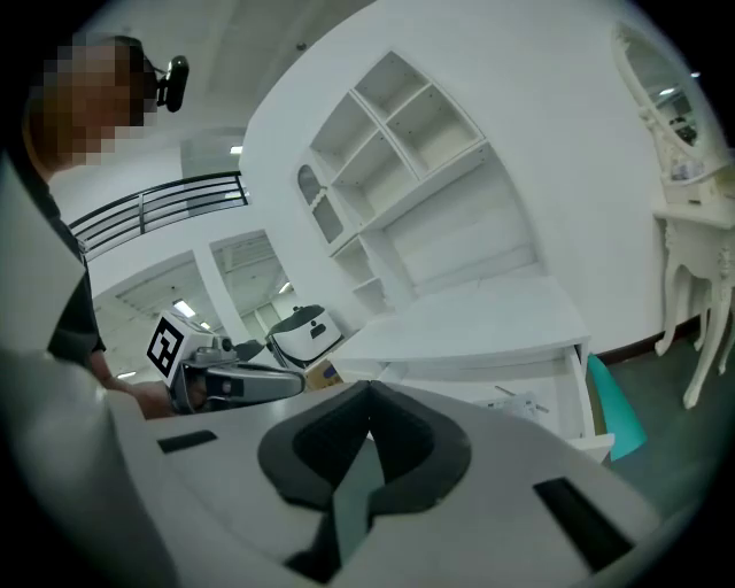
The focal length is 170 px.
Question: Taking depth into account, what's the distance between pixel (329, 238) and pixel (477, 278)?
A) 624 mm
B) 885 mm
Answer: B

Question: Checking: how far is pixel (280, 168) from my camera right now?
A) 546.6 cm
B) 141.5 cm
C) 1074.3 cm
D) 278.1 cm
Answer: B

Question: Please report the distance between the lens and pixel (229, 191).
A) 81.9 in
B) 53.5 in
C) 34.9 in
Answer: A

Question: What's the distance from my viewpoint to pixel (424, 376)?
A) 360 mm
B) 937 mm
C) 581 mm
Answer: C

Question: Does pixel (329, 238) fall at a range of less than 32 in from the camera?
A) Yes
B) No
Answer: B

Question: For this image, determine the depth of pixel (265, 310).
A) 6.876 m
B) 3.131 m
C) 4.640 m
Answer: C

